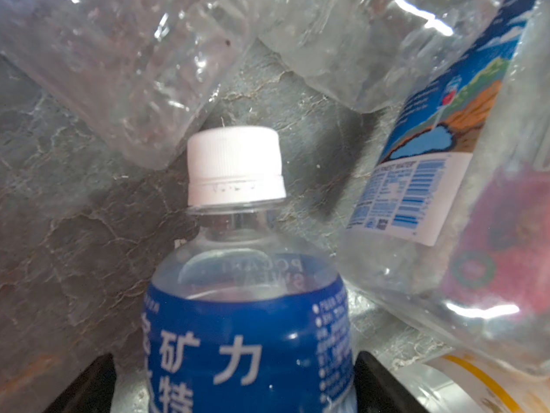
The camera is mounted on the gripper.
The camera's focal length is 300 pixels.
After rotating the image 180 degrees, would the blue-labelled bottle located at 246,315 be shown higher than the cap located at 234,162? Yes.
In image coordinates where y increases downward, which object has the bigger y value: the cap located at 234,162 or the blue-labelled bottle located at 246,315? The blue-labelled bottle.
